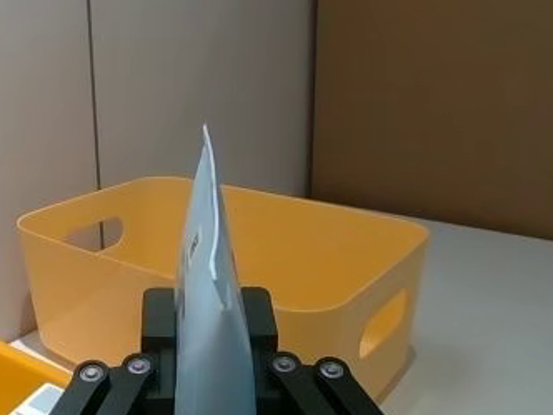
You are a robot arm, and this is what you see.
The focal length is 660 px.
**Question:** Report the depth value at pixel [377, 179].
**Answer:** 38.9 in

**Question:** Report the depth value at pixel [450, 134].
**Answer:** 36.2 in

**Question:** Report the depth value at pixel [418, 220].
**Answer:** 37.7 in

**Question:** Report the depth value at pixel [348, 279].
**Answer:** 23.2 in

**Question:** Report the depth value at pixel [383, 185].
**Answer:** 38.9 in

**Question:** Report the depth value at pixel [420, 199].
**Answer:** 37.9 in

